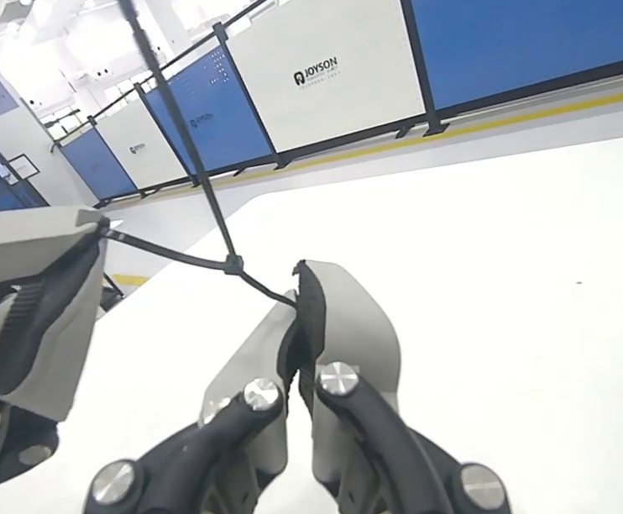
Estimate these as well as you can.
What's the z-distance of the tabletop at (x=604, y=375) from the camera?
It's about 19 centimeters away.
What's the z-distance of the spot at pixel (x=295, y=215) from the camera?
It's about 53 centimeters away.
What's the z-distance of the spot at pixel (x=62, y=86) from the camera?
It's about 442 centimeters away.
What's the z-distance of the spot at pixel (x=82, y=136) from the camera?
It's about 357 centimeters away.
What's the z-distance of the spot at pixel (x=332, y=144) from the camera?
It's about 229 centimeters away.
